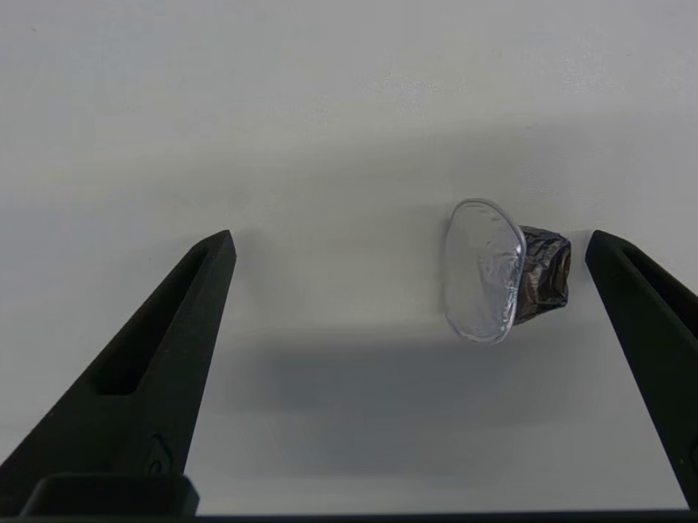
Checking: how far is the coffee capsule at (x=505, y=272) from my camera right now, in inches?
4.4 in.
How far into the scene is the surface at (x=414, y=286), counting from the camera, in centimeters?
Close to 13.4 cm.
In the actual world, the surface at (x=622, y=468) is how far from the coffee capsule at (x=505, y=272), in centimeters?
Approximately 8.1 cm.
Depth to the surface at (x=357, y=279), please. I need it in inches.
5.4 in, roughly.
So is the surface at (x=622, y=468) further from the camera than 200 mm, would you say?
No
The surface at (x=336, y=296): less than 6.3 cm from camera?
No
